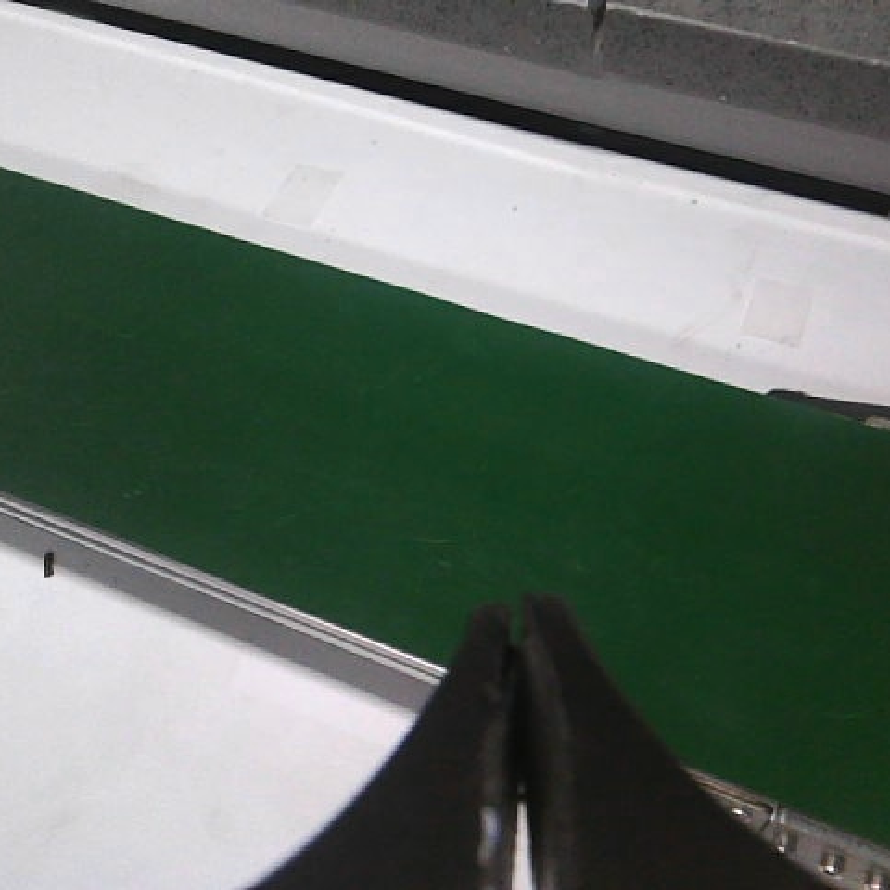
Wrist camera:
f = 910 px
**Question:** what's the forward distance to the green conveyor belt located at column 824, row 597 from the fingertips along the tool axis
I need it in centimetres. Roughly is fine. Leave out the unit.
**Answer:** 18

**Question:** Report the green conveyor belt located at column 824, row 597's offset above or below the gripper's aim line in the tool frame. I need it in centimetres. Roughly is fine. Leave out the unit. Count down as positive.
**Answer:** 10

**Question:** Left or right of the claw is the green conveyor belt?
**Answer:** right

